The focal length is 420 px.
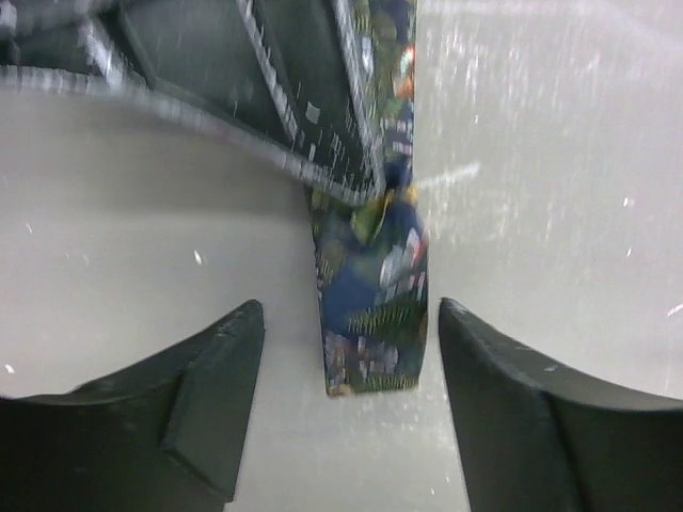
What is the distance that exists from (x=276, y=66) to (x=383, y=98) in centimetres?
5.7

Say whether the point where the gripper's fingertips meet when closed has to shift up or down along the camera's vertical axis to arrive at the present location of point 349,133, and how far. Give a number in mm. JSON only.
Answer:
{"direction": "up", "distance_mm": 57}

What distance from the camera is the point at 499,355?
0.092 m

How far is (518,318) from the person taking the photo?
0.181m

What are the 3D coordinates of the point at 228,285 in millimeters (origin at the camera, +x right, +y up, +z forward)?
(-52, -13, 185)

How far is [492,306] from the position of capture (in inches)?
7.11

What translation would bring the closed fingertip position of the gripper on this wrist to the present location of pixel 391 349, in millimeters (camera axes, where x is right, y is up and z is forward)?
(16, -16, 9)

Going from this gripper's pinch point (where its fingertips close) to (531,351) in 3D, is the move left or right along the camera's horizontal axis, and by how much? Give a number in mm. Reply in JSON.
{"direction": "right", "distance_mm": 42}

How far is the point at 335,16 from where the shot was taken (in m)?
0.112

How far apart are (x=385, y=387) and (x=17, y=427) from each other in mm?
135

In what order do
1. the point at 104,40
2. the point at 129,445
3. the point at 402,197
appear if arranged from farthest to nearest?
the point at 402,197
the point at 104,40
the point at 129,445

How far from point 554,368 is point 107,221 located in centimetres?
18.4

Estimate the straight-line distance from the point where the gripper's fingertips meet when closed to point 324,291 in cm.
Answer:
1.2

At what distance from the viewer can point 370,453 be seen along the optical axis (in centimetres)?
19.0

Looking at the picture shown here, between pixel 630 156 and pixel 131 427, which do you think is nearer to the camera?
pixel 131 427

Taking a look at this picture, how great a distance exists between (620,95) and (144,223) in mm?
209

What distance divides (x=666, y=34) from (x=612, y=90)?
0.094 ft

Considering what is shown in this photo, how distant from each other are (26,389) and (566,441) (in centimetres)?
23.0

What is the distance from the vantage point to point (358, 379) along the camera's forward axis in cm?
16.4

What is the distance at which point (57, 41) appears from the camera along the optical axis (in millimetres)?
100

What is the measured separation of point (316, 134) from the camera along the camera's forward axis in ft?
0.416

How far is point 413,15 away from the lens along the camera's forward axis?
0.168 m

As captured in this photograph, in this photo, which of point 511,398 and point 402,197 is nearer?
point 511,398

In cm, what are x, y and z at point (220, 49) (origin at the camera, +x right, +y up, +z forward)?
(-3.4, 5.6, 11.1)

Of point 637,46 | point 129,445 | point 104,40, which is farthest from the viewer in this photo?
point 637,46

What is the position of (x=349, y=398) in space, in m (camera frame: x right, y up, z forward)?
(0.001, -0.064, 0.188)

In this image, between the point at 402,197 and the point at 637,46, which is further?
the point at 637,46
